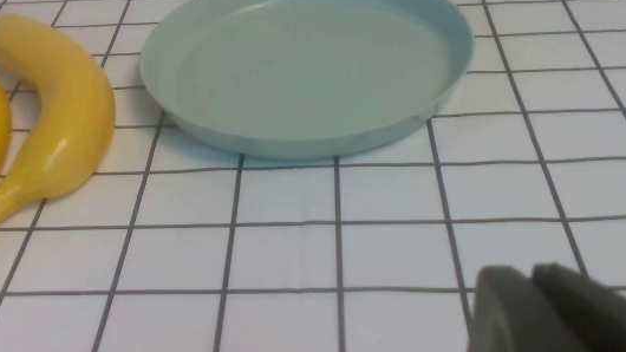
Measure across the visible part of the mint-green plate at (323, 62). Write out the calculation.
Real size ≈ 19.9 cm
Edges: (143, 77), (471, 51)
Apparent size = √((471 - 143)² + (77 - 51)²) = 329 px
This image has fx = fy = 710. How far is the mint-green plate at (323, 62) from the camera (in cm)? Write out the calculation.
Depth = focal length · real size / apparent size = 710 · 19.9 / 329 = 42.9 cm
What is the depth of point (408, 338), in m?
0.293
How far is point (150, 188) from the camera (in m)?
0.388
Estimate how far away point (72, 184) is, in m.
0.382
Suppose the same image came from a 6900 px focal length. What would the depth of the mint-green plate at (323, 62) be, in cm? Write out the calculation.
Depth = focal length · real size / apparent size = 6900 · 19.9 / 329 = 417.4 cm
